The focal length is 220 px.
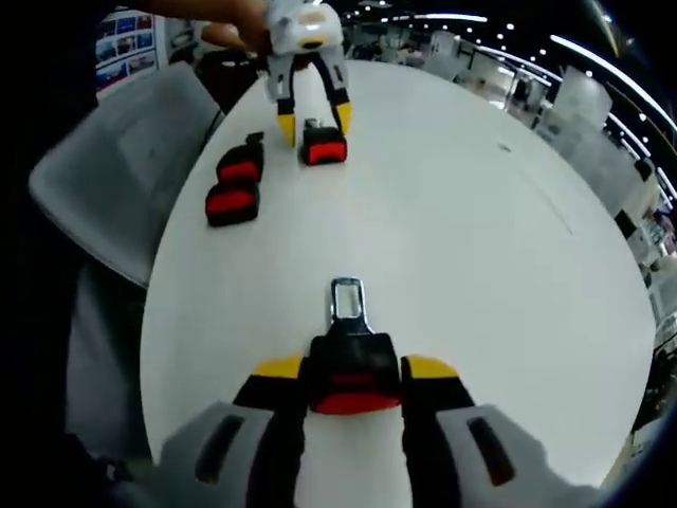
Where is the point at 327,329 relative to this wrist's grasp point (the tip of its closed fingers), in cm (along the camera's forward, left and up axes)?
(2.0, 1.6, 1.4)

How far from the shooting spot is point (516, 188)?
273mm

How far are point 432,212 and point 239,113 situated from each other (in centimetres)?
46.4

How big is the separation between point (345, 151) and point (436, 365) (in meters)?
0.24

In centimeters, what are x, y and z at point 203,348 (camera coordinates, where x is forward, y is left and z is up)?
(12.9, 10.2, -6.4)

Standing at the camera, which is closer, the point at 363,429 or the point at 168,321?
the point at 363,429

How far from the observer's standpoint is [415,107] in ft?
1.46

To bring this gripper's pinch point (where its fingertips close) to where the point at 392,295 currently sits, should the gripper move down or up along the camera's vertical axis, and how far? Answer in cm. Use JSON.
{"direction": "up", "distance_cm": 3.5}

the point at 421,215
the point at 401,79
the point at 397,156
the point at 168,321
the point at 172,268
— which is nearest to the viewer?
the point at 168,321

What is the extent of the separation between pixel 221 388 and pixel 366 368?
0.10 metres

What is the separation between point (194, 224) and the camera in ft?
0.63

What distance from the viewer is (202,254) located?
0.17 m

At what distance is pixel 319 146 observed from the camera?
0.23 metres

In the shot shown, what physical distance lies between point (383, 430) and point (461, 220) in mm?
208

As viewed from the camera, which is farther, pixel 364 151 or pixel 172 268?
pixel 364 151

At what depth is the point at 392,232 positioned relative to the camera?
198 mm

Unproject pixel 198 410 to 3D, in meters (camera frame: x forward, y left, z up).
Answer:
(0.102, 0.101, -0.104)

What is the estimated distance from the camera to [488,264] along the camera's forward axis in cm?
18.4

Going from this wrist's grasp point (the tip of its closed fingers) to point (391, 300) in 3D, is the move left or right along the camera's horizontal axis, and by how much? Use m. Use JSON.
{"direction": "right", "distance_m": 0.031}

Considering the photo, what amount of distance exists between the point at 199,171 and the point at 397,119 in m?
0.37

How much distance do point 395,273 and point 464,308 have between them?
65 millimetres

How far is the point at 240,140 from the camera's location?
29.9 centimetres

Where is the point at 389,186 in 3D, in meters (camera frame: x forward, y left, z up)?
(0.236, -0.050, 0.081)

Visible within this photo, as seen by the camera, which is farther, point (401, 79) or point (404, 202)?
point (401, 79)

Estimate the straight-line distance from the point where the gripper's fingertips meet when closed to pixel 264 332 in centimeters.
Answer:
6.2

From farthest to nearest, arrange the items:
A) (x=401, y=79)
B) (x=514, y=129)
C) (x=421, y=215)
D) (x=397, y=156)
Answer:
(x=401, y=79) → (x=514, y=129) → (x=397, y=156) → (x=421, y=215)

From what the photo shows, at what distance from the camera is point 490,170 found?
29.1 centimetres
